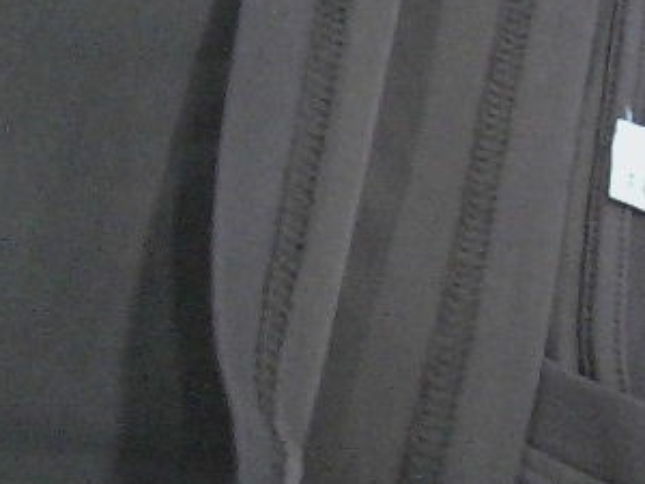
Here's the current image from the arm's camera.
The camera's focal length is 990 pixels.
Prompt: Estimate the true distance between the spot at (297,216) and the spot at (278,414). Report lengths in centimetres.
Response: 3.8

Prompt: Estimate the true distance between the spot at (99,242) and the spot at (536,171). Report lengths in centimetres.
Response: 8.6

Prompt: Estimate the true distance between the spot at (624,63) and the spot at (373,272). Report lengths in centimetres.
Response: 7.6

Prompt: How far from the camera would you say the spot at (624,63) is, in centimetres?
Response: 21.4

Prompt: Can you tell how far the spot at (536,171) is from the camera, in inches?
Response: 8.0

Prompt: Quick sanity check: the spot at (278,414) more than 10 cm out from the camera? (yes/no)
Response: Yes

